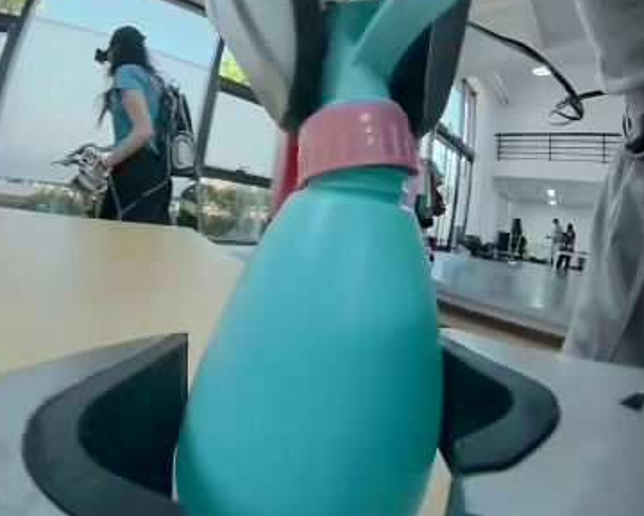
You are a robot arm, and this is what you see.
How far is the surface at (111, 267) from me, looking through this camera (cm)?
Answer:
Looks like 34.3cm.
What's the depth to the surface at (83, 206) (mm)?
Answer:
Somewhere near 1638mm.
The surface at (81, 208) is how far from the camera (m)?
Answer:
Maybe 1.630m.
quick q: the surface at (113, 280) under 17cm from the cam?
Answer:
no
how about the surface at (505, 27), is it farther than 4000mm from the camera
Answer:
no
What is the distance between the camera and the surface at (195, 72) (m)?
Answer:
Its depth is about 1.917m.
